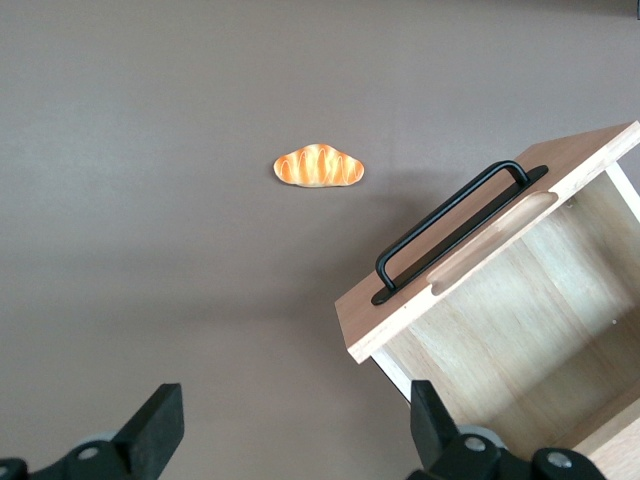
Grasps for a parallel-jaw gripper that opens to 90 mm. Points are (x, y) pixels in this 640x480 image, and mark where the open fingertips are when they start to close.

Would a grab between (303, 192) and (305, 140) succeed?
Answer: Yes

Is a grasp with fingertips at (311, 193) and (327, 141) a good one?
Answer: Yes

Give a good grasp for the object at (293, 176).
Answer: [[318, 139], [319, 193]]

